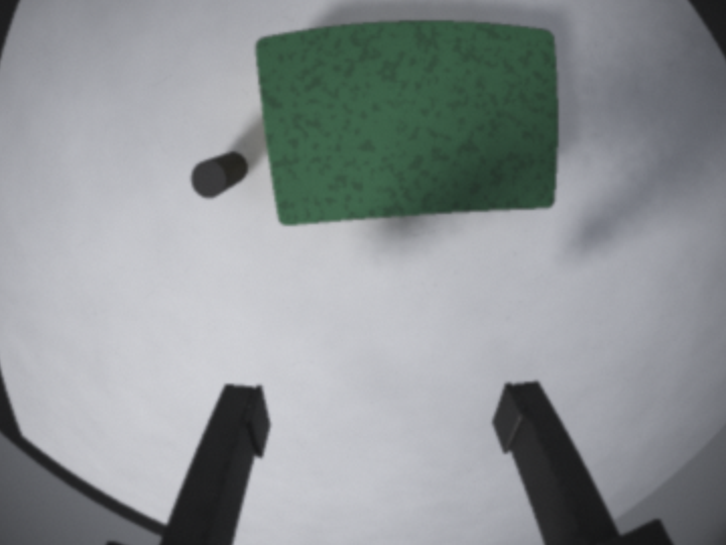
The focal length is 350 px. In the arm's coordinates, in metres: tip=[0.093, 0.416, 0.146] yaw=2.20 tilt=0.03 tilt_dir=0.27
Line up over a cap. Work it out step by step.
Cap: at (218, 174)
Going straight down, the gripper lands at: (378, 304)
Gap right in the picture ≈ -0.066 m
Gap up in the picture ≈ 0.074 m
Picture right, in the arm's axes = (cos(yaw), sin(yaw)) = (cos(2.20), sin(2.20)) = (-0.589, 0.808)
Picture up, in the arm's axes = (-sin(yaw), cos(yaw)) = (-0.808, -0.589)
Move = gap right × picture right + gap up × picture up = -0.066 × (-0.589, 0.808) + 0.074 × (-0.808, -0.589) = (-0.021, -0.097) m
Goal = tip + move = (0.093, 0.416) + (-0.021, -0.097) = (0.072, 0.319) m
Distance to move = √((-0.021)² + (-0.097)²) = 0.099 m
Lined up to begin with (within 0.02 m)? 0.099 ≥ 0.02, so no
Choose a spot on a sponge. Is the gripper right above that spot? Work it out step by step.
Sponge: at (408, 120)
Going straight down, the gripper lands at: (378, 304)
Gap right in the picture ≈ 0.006 m
Gap up in the picture ≈ 0.095 m
Picture right, in the arm's axes = (cos(yaw), sin(yaw)) = (cos(2.20), sin(2.20)) = (-0.589, 0.808)
Picture up, in the arm's axes = (-sin(yaw), cos(yaw)) = (-0.808, -0.589)
Move = gap right × picture right + gap up × picture up = 0.006 × (-0.589, 0.808) + 0.095 × (-0.808, -0.589) = (-0.080, -0.051) m
Goal = tip + move = (0.093, 0.416) + (-0.080, -0.051) = (0.013, 0.365) m
Distance to move = √((-0.080)² + (-0.051)²) = 0.095 m
Lined up (within 0.02 m)? 0.095 ≥ 0.02, so no
